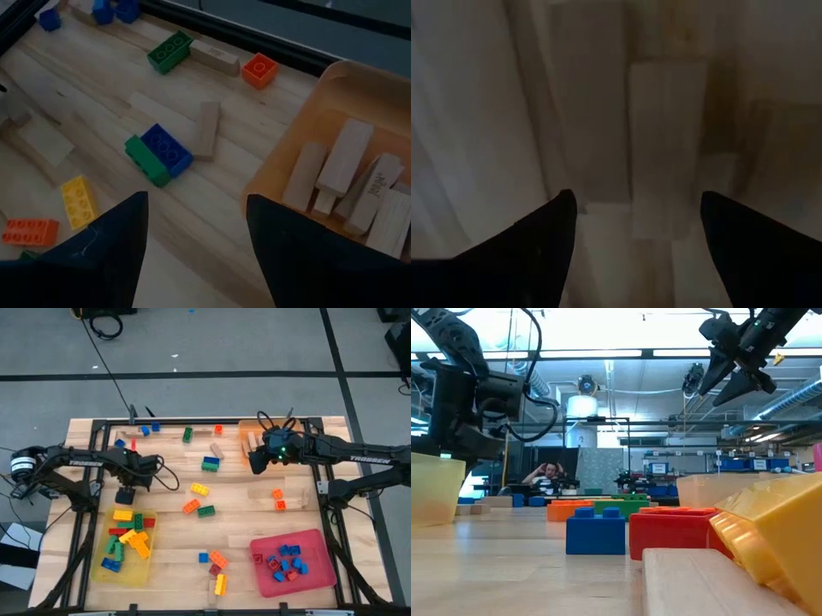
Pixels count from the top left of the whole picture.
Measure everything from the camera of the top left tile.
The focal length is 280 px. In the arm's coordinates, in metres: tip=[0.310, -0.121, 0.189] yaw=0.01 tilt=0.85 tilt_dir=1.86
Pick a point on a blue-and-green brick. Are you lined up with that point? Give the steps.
Blue-and-green brick: pixel (159, 154)
Going straight down, the gripper lands at: (244, 256)
Offset right in the picture ~ -0.085 m
Offset up in the picture ~ 0.114 m
Picture right, in the arm's axes = (cos(yaw), sin(yaw)) = (cos(0.01), sin(0.01)) = (1.000, 0.010)
Picture up, in the arm's axes = (-sin(yaw), cos(yaw)) = (-0.010, 1.000)
Move = offset right * picture right + offset up * picture up = -0.085 * (1.000, 0.010) + 0.114 * (-0.010, 1.000) = (-0.086, 0.113) m
New position = tip + move = (0.310, -0.121) + (-0.086, 0.113) = (0.224, -0.008) m
Length of the move = sqrt((-0.086)**2 + 0.113**2) = 0.142 m
Lined up (within 0.02 m)? 0.142 >= 0.02, so no
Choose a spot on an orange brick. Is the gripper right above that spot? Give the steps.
Orange brick: pixel (31, 231)
Going straight down, the gripper lands at: (244, 256)
Offset right in the picture ~ -0.247 m
Offset up in the picture ~ 0.032 m
Picture right, in the arm's axes = (cos(yaw), sin(yaw)) = (cos(0.01), sin(0.01)) = (1.000, 0.010)
Picture up, in the arm's axes = (-sin(yaw), cos(yaw)) = (-0.010, 1.000)
Move = offset right * picture right + offset up * picture up = -0.247 * (1.000, 0.010) + 0.032 * (-0.010, 1.000) = (-0.247, 0.030) m
New position = tip + move = (0.310, -0.121) + (-0.247, 0.030) = (0.063, -0.091) m
Length of the move = sqrt((-0.247)**2 + 0.030**2) = 0.249 m
Lined up (within 0.02 m)? 0.249 >= 0.02, so no
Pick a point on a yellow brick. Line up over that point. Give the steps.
Yellow brick: pixel (77, 203)
Going straight down, the gripper lands at: (244, 256)
Offset right in the picture ~ -0.189 m
Offset up in the picture ~ 0.064 m
Picture right, in the arm's axes = (cos(yaw), sin(yaw)) = (cos(0.01), sin(0.01)) = (1.000, 0.010)
Picture up, in the arm's axes = (-sin(yaw), cos(yaw)) = (-0.010, 1.000)
Move = offset right * picture right + offset up * picture up = -0.189 * (1.000, 0.010) + 0.064 * (-0.010, 1.000) = (-0.190, 0.062) m
New position = tip + move = (0.310, -0.121) + (-0.190, 0.062) = (0.120, -0.059) m
Length of the move = sqrt((-0.190)**2 + 0.062**2) = 0.200 m
Already lined up (within 0.02 m)? 0.200 >= 0.02, so no
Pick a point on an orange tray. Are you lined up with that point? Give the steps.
Orange tray: pixel (343, 82)
Going straight down, the gripper lands at: (244, 256)
Offset right in the picture ~ 0.124 m
Offset up in the picture ~ 0.167 m
Picture right, in the arm's axes = (cos(yaw), sin(yaw)) = (cos(0.01), sin(0.01)) = (1.000, 0.010)
Picture up, in the arm's axes = (-sin(yaw), cos(yaw)) = (-0.010, 1.000)
Move = offset right * picture right + offset up * picture up = 0.124 * (1.000, 0.010) + 0.167 * (-0.010, 1.000) = (0.122, 0.168) m
New position = tip + move = (0.310, -0.121) + (0.122, 0.168) = (0.432, 0.047) m
Length of the move = sqrt(0.122**2 + 0.168**2) = 0.208 m
Lined up (within 0.02 m)? 0.208 >= 0.02, so no
